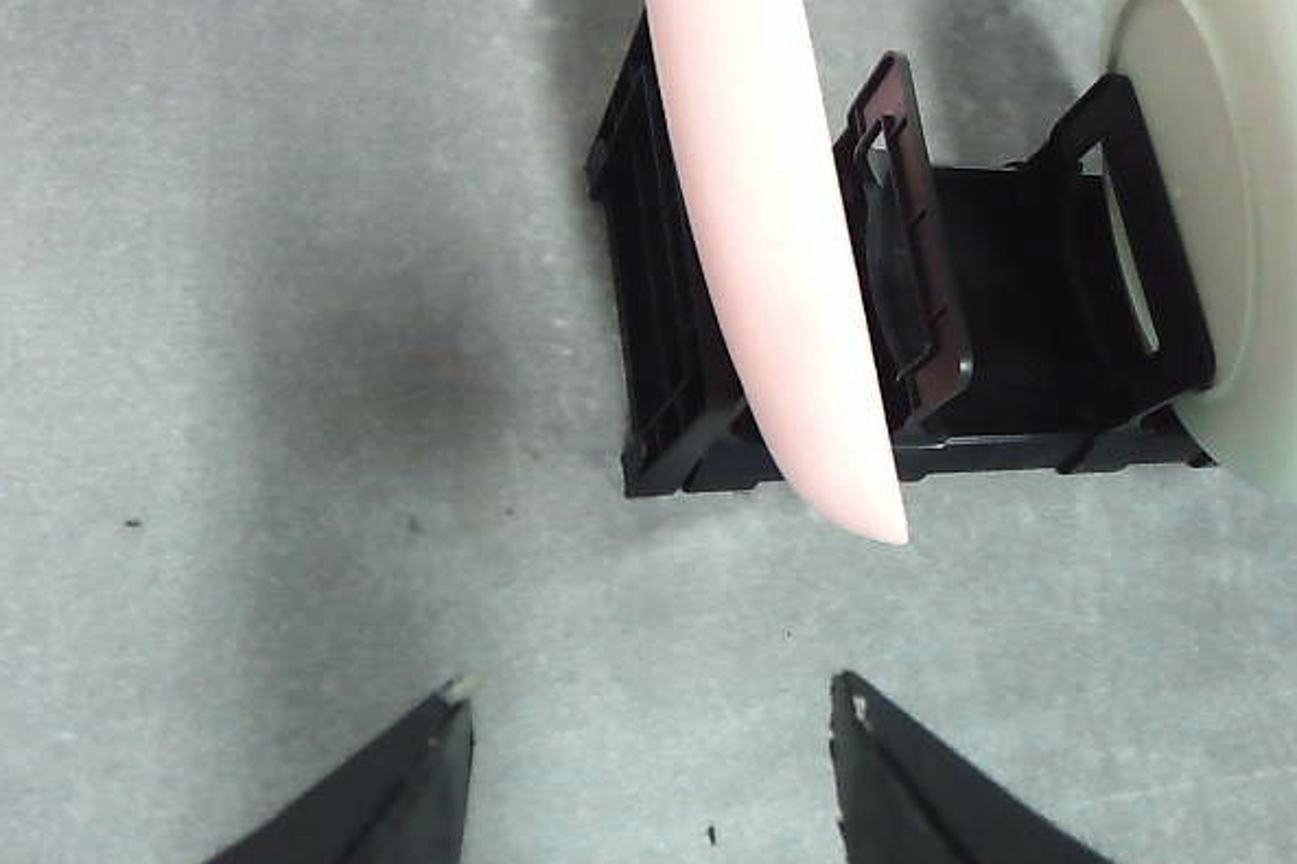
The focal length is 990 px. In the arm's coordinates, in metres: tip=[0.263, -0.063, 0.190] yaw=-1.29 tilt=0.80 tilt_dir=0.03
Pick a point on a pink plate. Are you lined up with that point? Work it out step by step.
Pink plate: at (781, 230)
Where the gripper would land if lowered straight down: (506, 815)
Offset right in the picture ≈ 0.025 m
Offset up in the picture ≈ 0.084 m
Picture right, in the arm's axes = (cos(yaw), sin(yaw)) = (cos(-1.29), sin(-1.29)) = (0.277, -0.961)
Picture up, in the arm's axes = (-sin(yaw), cos(yaw)) = (0.961, 0.277)
Move = offset right × picture right + offset up × picture up = 0.025 × (0.277, -0.961) + 0.084 × (0.961, 0.277) = (0.088, -0.001) m
New position = tip + move = (0.263, -0.063) + (0.088, -0.001) = (0.351, -0.064) m
Length of the move = √(0.088² + (-0.001)²) = 0.088 m
Lined up (within 0.02 m)? 0.088 ≥ 0.02, so no
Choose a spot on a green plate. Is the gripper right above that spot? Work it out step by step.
Green plate: at (1252, 206)
Where the gripper would land if lowered straight down: (506, 815)
Offset right in the picture ≈ 0.163 m
Offset up in the picture ≈ 0.137 m
Picture right, in the arm's axes = (cos(yaw), sin(yaw)) = (cos(-1.29), sin(-1.29)) = (0.277, -0.961)
Picture up, in the arm's axes = (-sin(yaw), cos(yaw)) = (0.961, 0.277)
Move = offset right × picture right + offset up × picture up = 0.163 × (0.277, -0.961) + 0.137 × (0.961, 0.277) = (0.177, -0.119) m
New position = tip + move = (0.263, -0.063) + (0.177, -0.119) = (0.440, -0.182) m
Length of the move = √(0.177² + (-0.119)²) = 0.213 m
Lined up (within 0.02 m)? 0.213 ≥ 0.02, so no
